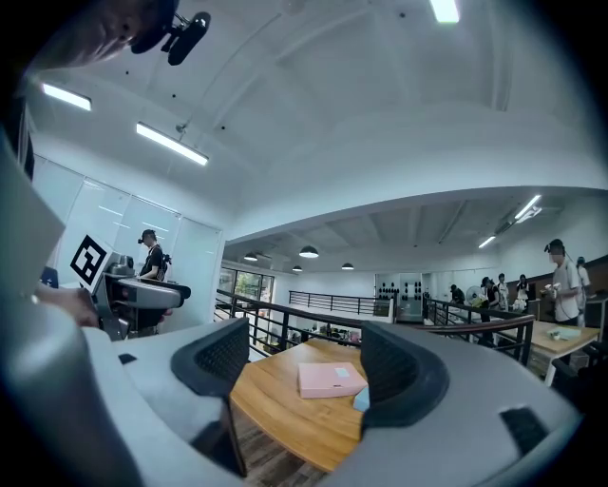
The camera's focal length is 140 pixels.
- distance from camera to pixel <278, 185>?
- 2.46 metres.
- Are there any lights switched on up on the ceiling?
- Yes, several ceiling lights are on.
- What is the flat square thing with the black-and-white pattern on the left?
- A printed marker tag
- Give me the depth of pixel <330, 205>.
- 1.64 metres.
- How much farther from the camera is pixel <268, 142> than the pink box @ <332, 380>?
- 1.67 metres.
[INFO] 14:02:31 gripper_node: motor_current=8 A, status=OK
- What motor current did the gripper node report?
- The gripper node reported a motor current of 8 A.
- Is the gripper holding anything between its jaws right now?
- No, nothing
